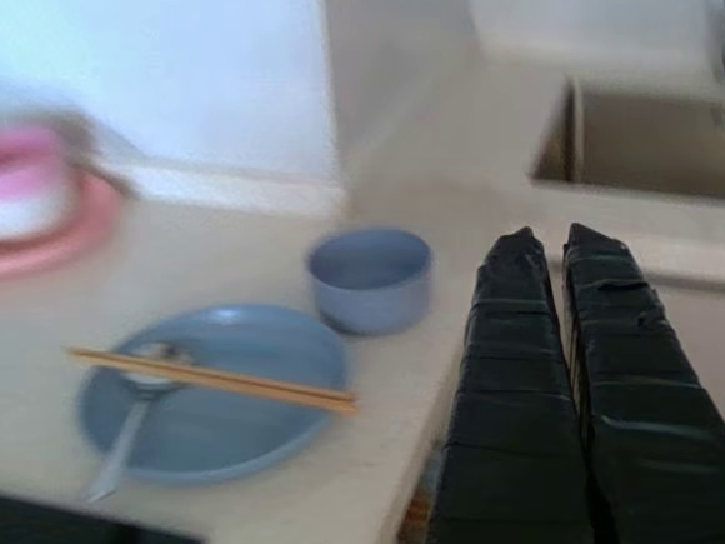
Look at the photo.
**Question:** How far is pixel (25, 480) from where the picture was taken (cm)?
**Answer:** 56.9 centimetres

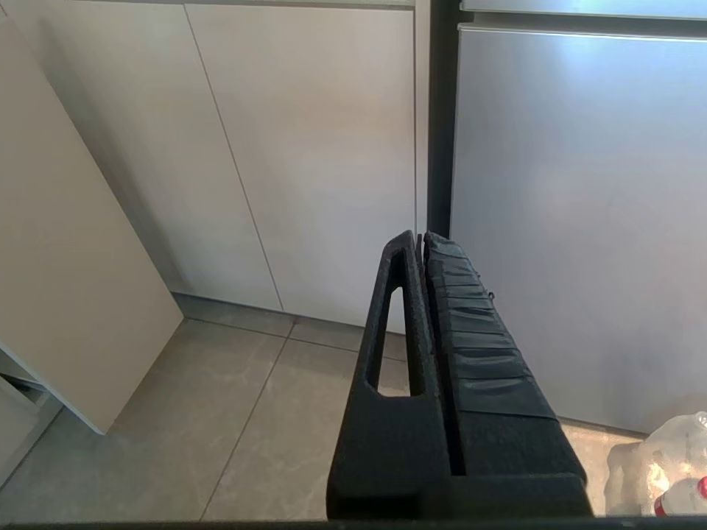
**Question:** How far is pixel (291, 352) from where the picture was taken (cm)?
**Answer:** 110.9 centimetres

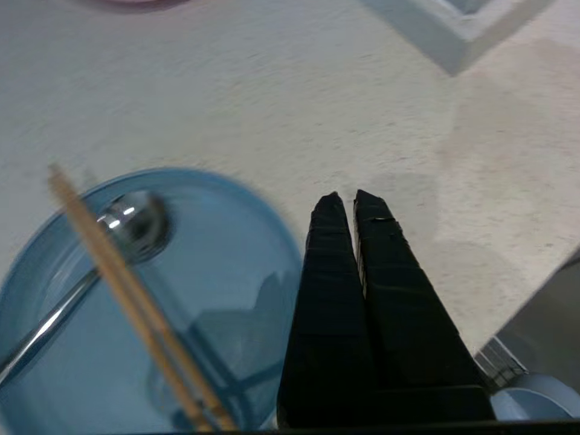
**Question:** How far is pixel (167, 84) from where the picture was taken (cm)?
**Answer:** 35.5 centimetres

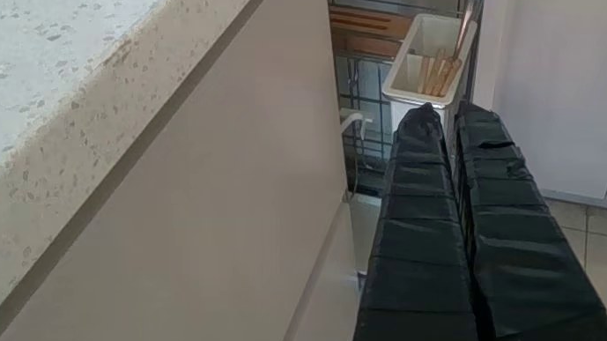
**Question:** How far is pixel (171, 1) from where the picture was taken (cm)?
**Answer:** 25.3 centimetres

